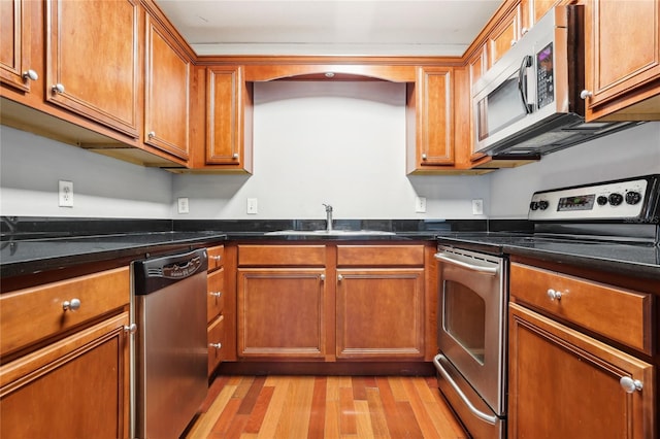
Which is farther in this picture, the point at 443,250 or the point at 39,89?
the point at 443,250

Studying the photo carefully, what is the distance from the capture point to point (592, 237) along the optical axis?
1399mm

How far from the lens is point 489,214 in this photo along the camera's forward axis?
95.0 inches

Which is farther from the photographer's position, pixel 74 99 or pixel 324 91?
pixel 324 91

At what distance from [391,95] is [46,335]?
7.65 ft

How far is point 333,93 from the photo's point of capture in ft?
7.93

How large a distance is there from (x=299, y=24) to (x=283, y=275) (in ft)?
5.47

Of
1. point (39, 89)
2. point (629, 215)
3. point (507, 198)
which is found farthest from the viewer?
point (507, 198)

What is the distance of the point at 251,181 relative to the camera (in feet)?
7.91

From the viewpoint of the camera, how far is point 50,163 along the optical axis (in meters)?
1.38

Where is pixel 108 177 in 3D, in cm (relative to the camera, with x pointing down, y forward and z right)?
(-22, 174, -119)

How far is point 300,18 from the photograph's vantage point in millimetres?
2113

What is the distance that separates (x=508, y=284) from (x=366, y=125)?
5.26 ft

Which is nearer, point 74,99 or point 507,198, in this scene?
point 74,99

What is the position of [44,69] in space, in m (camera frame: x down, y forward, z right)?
(-0.47, 1.02, -0.90)

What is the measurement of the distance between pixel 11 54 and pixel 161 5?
4.62 ft

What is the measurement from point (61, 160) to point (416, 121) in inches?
76.8

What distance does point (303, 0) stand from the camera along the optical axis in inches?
77.2

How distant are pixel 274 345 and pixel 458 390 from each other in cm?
100

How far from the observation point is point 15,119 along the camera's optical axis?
1.16 m

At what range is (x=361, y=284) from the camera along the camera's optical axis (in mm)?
1899

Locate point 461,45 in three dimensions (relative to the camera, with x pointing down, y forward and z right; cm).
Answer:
(-130, 242, 98)

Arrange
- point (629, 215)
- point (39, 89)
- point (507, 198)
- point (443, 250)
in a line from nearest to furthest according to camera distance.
1. point (39, 89)
2. point (629, 215)
3. point (443, 250)
4. point (507, 198)
